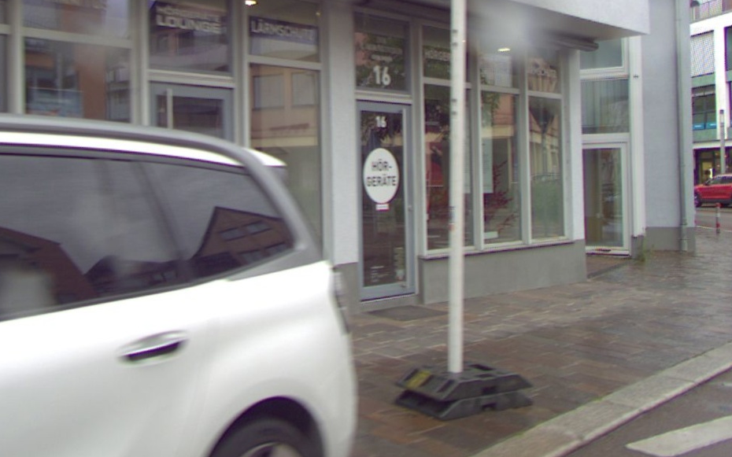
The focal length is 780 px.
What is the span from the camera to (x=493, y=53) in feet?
41.5

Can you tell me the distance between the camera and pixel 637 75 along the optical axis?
15992mm

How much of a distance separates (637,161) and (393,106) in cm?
844

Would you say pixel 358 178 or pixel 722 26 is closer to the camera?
pixel 358 178

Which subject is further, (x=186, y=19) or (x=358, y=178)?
(x=358, y=178)

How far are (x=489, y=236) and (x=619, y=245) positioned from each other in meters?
6.43

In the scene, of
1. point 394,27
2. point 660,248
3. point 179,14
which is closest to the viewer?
point 179,14

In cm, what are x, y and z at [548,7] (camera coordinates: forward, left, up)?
(969, -209, 252)

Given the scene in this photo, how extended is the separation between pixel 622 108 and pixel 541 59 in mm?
6962

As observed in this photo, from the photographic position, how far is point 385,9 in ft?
29.4

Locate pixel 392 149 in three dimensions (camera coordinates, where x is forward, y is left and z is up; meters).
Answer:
(9.14, -0.28, 0.87)

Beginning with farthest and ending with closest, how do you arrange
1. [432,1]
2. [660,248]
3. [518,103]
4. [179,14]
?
[660,248]
[518,103]
[432,1]
[179,14]

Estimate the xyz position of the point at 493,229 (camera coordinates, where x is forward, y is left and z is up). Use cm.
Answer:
(1093, -162, 1)

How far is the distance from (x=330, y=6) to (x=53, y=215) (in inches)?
255

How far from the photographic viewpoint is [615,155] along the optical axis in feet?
62.5

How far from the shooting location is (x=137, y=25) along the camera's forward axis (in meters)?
6.42

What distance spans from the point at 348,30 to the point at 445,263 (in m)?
2.98

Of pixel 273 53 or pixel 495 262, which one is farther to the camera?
pixel 495 262

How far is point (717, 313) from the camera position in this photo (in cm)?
963

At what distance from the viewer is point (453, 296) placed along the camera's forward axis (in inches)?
389

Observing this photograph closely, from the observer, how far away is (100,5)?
6.08 m

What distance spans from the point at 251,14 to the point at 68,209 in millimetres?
6989

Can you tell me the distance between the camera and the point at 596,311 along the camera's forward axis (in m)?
9.46
